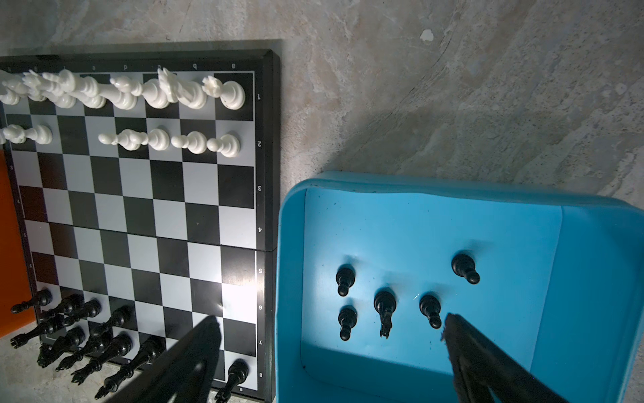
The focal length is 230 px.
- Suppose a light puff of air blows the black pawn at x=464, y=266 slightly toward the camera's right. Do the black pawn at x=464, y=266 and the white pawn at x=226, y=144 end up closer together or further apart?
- Further apart.
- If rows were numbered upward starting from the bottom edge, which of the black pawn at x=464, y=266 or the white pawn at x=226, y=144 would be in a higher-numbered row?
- The white pawn.
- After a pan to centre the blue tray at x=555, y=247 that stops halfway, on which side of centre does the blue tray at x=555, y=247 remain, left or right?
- Right.
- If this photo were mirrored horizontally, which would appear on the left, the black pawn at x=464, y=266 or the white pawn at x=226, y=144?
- The black pawn.
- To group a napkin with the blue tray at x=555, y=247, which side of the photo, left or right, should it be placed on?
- Right.
